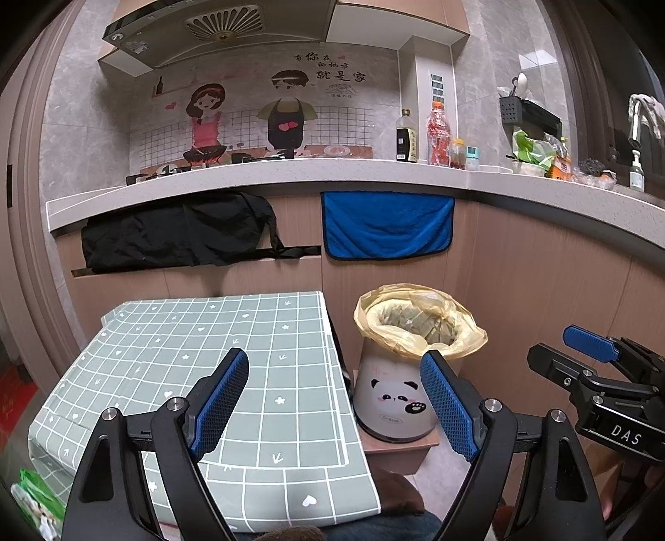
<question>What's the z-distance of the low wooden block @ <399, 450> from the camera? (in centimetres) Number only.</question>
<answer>52.3</answer>
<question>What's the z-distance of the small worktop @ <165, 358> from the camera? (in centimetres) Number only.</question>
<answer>40.3</answer>
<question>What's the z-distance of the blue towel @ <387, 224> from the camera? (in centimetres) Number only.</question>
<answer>62.6</answer>
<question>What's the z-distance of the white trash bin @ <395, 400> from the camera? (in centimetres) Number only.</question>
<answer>47.1</answer>
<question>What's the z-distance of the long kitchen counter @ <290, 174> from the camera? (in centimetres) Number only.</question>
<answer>53.8</answer>
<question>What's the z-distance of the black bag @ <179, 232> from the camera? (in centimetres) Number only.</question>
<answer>54.9</answer>
